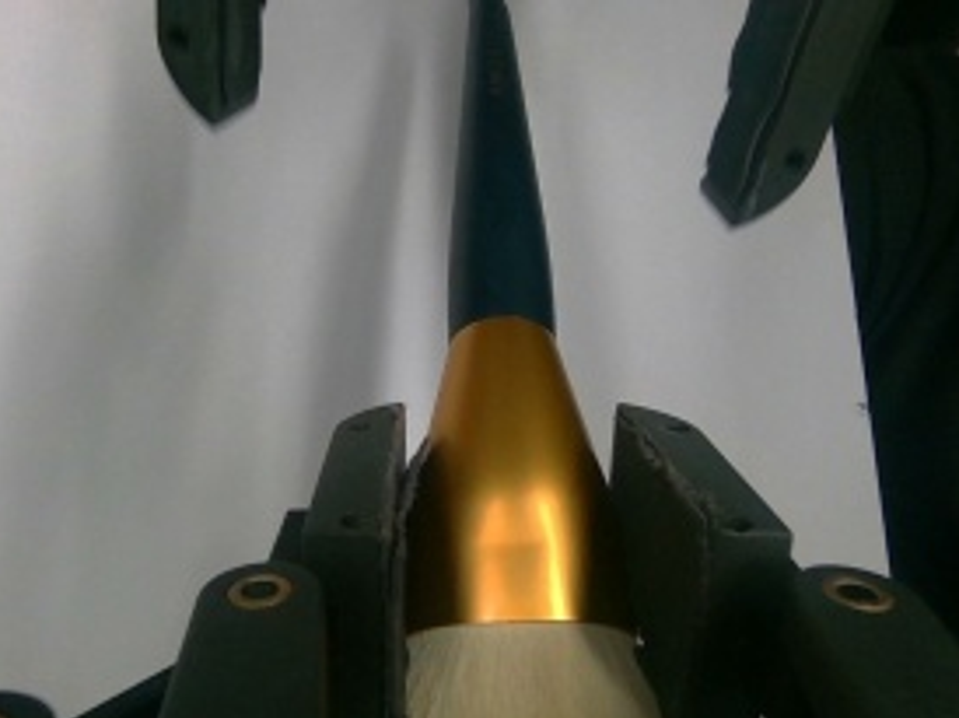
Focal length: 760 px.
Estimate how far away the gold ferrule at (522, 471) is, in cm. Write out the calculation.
Physical span: about 2.2 cm
Endpoints: (422, 473), (601, 470)
Span in the image = sqrt((601 - 422)^2 + (473 - 470)^2) = 179 px
Distance from the camera = focal length * physical span / span in the image = 760 * 2.2 / 179 = 9.3 cm
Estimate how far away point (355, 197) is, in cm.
21.2
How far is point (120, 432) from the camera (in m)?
0.20
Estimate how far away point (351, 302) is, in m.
0.21
